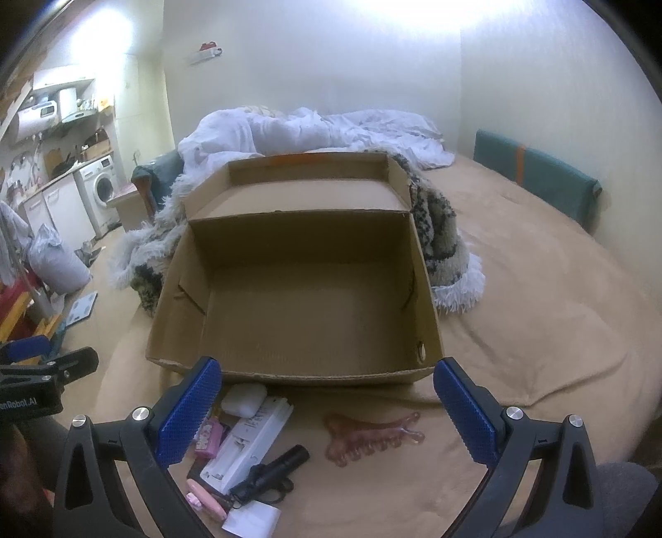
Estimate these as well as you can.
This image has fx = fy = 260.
How much more depth does the white case located at x=244, y=399 have than the black flashlight located at x=272, y=467? (Unit: m) Just the number. 0.047
Please verify whether the lens is less than 0.6 m from the surface at x=288, y=122. (yes/no) no
Measure how far the black flashlight located at x=272, y=467 and the white case located at x=244, y=399 are from each other. (Unit: m) Just the number. 0.077
